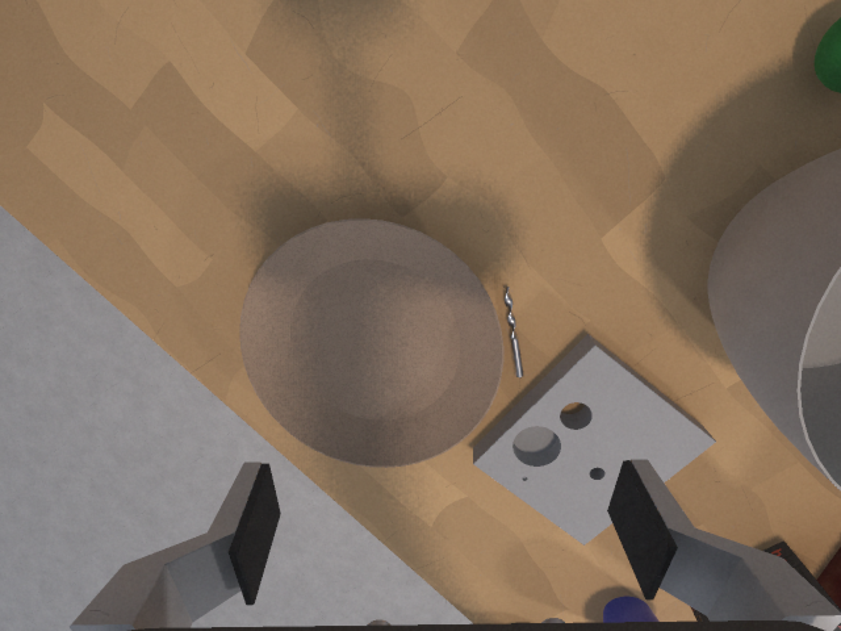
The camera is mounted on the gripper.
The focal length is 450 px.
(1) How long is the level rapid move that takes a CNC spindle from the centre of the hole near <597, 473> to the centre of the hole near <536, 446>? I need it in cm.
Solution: 5.3
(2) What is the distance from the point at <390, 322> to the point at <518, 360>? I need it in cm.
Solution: 10.4
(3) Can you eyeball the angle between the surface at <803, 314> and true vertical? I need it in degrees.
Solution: 1
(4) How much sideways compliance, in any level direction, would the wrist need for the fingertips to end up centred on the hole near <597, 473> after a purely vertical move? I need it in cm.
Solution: 17.5
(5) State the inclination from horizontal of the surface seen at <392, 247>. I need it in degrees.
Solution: 31
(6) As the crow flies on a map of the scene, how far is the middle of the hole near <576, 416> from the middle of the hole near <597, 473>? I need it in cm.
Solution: 5.5
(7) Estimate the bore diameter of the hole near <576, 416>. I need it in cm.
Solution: 2.4
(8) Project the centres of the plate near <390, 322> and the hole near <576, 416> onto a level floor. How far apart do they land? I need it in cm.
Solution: 16.6
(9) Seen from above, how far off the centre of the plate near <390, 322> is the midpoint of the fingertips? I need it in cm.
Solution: 8.2
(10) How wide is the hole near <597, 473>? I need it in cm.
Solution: 1.2
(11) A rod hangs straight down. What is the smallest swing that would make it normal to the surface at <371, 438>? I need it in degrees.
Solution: 31
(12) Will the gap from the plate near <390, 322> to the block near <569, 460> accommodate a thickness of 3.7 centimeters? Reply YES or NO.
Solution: NO.
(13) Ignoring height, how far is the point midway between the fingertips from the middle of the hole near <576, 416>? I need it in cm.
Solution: 12.3
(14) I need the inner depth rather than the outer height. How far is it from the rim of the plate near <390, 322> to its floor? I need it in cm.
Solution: 2.0
